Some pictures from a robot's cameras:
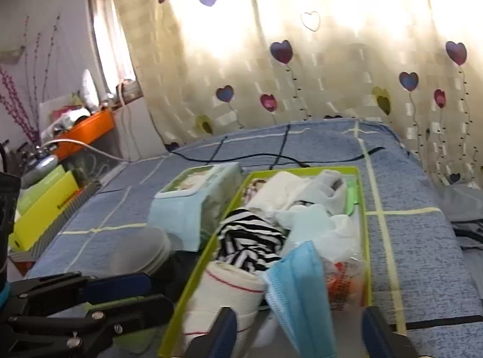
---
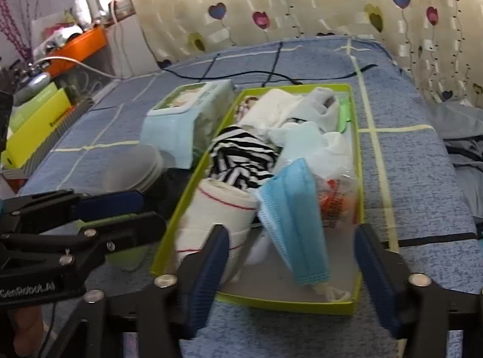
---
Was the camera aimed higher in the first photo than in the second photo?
yes

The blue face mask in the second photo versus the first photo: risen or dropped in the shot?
risen

